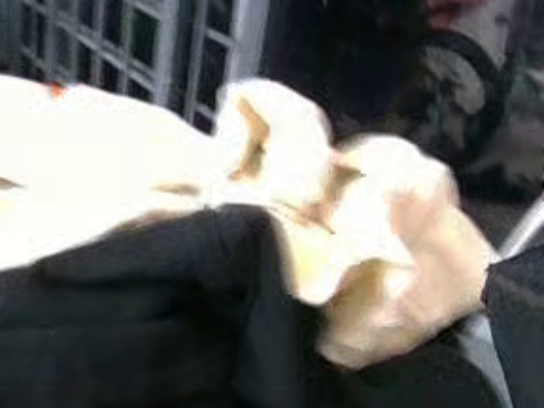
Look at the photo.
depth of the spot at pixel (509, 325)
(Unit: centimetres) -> About 9.8 cm.
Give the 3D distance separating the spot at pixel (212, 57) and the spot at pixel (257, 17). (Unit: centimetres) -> Roughly 12.1 cm.
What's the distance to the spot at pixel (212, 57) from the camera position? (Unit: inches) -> Its depth is about 46.0 in.
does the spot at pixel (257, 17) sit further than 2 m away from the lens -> No.
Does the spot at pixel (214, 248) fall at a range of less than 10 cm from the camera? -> No.
